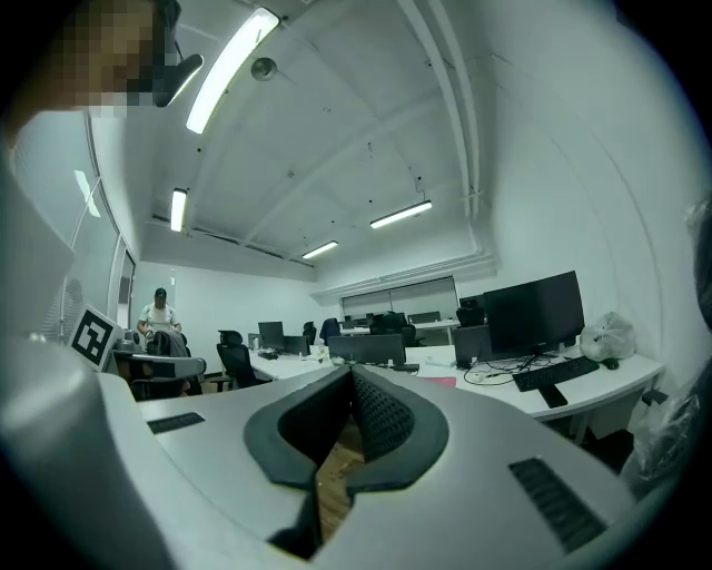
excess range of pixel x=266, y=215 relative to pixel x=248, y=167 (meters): 1.03
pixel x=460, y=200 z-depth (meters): 3.16
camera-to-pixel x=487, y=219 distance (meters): 3.00
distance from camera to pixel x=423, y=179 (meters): 2.70
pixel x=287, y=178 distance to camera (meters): 2.47
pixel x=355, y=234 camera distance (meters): 4.54
